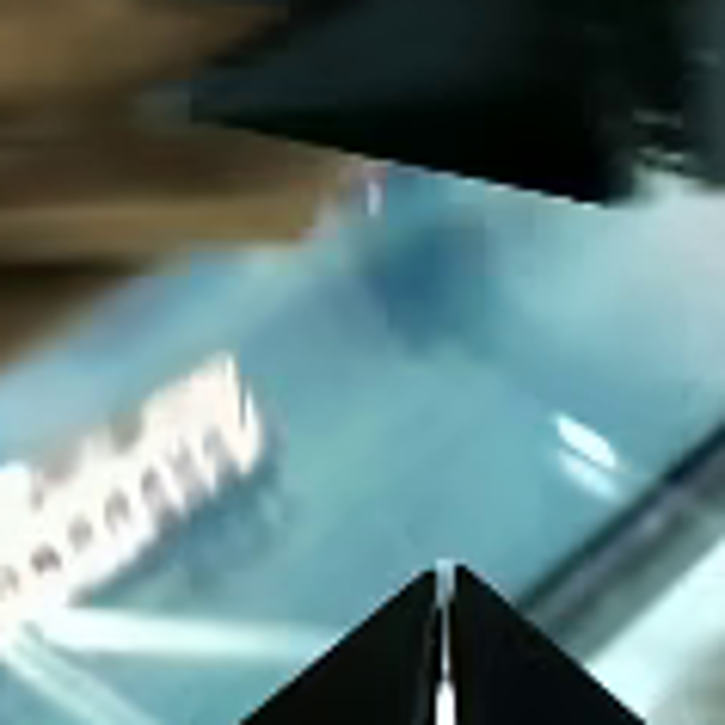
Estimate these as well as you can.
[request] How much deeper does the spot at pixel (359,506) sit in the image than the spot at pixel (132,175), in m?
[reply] 0.073 meters
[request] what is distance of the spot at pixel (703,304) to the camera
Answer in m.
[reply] 0.560 meters
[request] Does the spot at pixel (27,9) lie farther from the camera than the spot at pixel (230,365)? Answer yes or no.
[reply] no
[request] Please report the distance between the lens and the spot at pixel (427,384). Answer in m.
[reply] 0.486 meters
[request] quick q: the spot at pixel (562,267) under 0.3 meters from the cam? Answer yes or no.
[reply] no
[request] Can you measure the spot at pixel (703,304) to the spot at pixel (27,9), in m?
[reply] 0.288 meters
